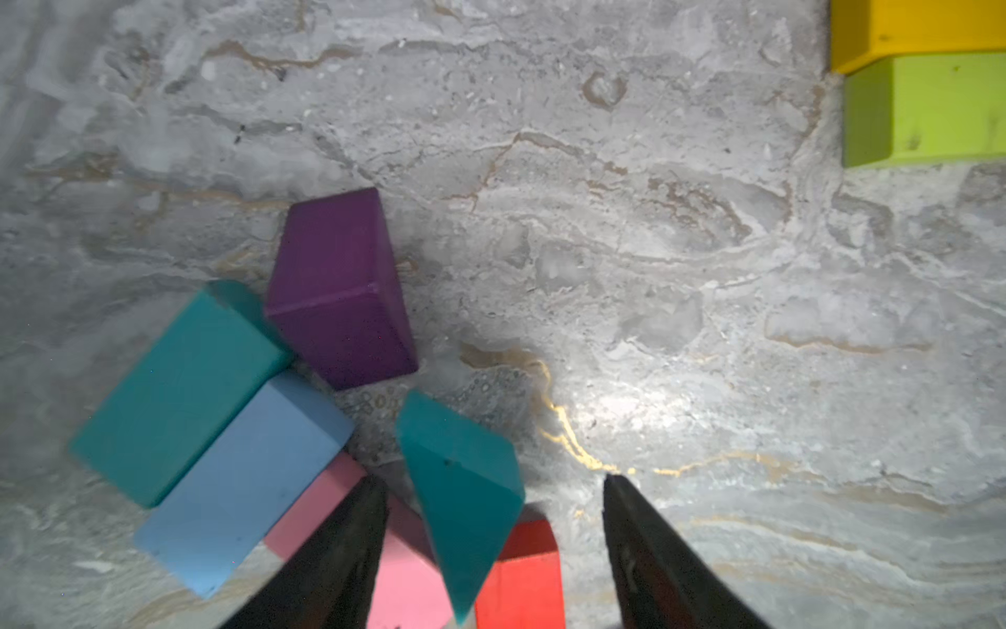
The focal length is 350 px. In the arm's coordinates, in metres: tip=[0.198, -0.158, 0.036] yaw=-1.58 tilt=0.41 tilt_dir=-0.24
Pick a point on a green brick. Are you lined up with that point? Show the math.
Green brick: pixel (218, 352)
Going straight down, the gripper lands at: (494, 490)
Offset right in the picture ≈ -0.079 m
Offset up in the picture ≈ 0.035 m
Picture right, in the arm's axes = (cos(yaw), sin(yaw)) = (cos(-1.58), sin(-1.58)) = (-0.009, -1.000)
Picture up, in the arm's axes = (-sin(yaw), cos(yaw)) = (1.000, -0.009)
Move = offset right × picture right + offset up × picture up = -0.079 × (-0.009, -1.000) + 0.035 × (1.000, -0.009) = (0.036, 0.079) m
Target = tip + move = (0.198, -0.158) + (0.036, 0.079) = (0.234, -0.079) m
Distance to move = √(0.036² + 0.079²) = 0.087 m
Lined up (within 0.02 m)? 0.087 ≥ 0.02, so no
